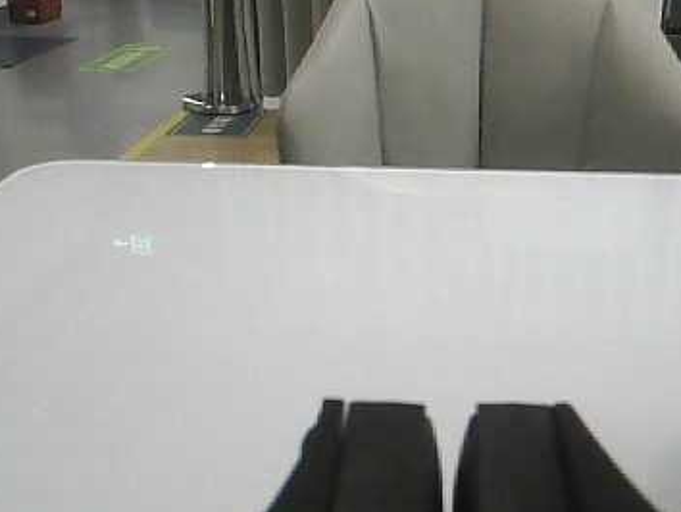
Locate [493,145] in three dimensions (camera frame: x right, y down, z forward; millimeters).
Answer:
(184, -134, 1125)

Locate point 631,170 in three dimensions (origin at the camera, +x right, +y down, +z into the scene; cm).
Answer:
(33.1, -9.8, 104.4)

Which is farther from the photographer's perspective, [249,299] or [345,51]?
[345,51]

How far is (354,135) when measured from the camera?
1060 millimetres

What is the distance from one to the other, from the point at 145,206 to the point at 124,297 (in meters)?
0.17

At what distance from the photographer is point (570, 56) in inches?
42.37

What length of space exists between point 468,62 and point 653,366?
0.66 m

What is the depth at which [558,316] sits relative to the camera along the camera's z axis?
58.0 cm

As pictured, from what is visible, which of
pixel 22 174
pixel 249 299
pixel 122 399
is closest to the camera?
pixel 122 399

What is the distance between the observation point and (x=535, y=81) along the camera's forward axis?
3.589 ft

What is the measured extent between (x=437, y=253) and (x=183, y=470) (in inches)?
11.39

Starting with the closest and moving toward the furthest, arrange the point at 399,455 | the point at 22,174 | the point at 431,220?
the point at 399,455, the point at 431,220, the point at 22,174

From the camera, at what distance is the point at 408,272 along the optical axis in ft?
2.12

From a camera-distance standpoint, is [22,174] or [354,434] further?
[22,174]

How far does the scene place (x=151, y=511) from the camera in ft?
1.38

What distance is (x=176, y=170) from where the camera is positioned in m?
0.86

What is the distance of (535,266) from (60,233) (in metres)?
0.35

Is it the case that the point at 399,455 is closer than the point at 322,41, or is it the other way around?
the point at 399,455

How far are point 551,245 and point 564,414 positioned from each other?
599 mm

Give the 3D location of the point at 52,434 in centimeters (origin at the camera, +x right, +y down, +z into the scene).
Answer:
(-13.8, 8.6, 48.0)

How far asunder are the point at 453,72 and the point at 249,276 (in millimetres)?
548

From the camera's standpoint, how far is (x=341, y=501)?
0.09 metres

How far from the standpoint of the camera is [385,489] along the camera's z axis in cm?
9.5
